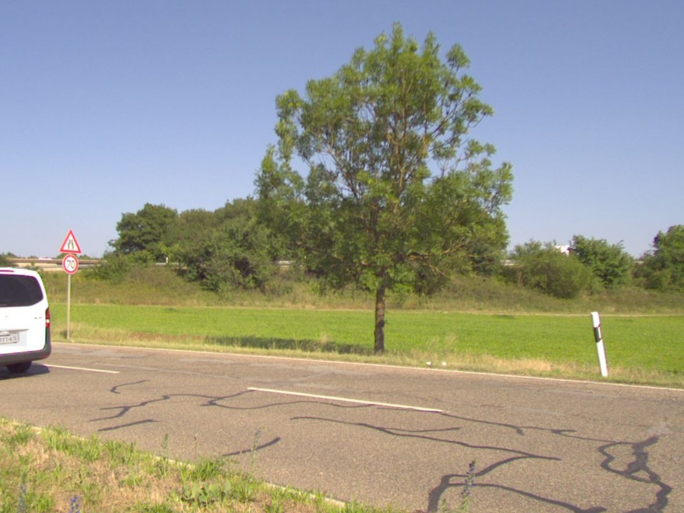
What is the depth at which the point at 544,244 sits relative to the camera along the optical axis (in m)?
67.7

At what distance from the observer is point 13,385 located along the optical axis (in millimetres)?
8837

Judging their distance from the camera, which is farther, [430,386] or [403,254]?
[403,254]

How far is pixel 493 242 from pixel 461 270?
254 centimetres

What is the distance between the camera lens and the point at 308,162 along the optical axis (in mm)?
15603

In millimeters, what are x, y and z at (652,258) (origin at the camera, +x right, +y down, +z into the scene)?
(34985, 307, 74059)

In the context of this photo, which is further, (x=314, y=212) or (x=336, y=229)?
(x=314, y=212)

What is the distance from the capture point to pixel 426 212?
13637 millimetres

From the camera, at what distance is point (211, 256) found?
197 ft

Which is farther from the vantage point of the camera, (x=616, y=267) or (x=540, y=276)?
(x=616, y=267)

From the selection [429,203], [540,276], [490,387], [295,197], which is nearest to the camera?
[490,387]

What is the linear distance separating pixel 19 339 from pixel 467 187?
860 cm

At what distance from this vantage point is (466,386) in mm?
9044

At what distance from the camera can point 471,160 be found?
45.5 feet

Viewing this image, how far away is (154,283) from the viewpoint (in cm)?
6009

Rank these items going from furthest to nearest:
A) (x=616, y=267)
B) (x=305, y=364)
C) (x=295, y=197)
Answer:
(x=616, y=267), (x=295, y=197), (x=305, y=364)

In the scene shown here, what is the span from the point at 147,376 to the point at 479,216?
25.2ft

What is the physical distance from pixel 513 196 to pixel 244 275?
51.4 meters

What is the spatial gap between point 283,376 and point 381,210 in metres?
5.93

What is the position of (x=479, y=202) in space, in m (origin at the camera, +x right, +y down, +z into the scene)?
(2.93, -1.14, 13.69)

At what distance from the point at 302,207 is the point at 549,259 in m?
55.2

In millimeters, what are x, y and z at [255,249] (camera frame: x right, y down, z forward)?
(-8529, -726, 59065)

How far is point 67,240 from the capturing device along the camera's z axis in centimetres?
1817
